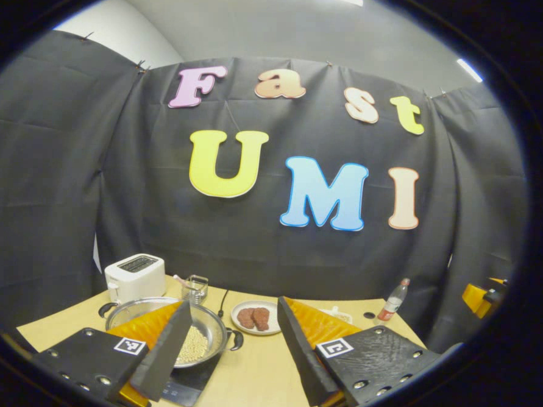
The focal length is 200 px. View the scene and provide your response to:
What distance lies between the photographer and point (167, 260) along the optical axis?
2.645 feet

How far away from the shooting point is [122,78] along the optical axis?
2.304ft

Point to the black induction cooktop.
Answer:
(189, 382)

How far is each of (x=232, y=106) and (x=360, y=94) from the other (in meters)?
0.685

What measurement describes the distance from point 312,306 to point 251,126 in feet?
3.051

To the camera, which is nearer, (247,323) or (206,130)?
(247,323)

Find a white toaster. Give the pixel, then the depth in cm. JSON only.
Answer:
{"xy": [134, 277], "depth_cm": 44.2}

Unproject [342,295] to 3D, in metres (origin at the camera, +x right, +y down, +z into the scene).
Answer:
(0.368, 0.499, 0.807)

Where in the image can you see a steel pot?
(211, 334)

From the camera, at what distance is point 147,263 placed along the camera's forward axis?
22.00 inches

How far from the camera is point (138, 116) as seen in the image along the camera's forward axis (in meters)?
0.803

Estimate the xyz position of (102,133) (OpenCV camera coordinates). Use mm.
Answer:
(-918, -467, 708)

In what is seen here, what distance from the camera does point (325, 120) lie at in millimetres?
808

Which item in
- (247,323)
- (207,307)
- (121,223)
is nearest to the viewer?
(247,323)

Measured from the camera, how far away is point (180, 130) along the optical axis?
80.7cm

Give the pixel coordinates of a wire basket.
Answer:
[195, 287]

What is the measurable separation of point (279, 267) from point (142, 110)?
1.193m

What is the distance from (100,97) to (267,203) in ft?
3.795

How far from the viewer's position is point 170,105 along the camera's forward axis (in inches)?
31.73

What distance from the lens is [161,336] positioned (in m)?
0.072

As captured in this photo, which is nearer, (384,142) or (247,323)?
(247,323)
